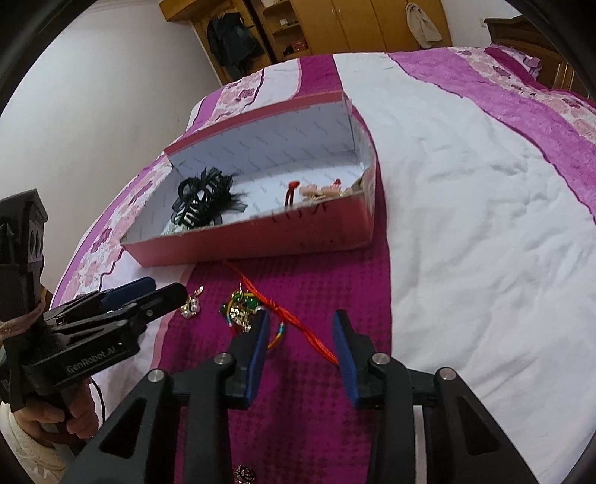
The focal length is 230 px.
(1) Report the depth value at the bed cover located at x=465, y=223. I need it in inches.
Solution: roughly 5.5 in
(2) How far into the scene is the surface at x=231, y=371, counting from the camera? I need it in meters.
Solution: roughly 0.073 m
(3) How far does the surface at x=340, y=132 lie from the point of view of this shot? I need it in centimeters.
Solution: roughly 23.8 cm
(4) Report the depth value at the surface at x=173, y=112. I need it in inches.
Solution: roughly 68.4 in
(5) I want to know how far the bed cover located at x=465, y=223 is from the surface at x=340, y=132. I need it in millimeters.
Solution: roughly 175 mm
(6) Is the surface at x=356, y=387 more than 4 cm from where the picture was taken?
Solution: yes
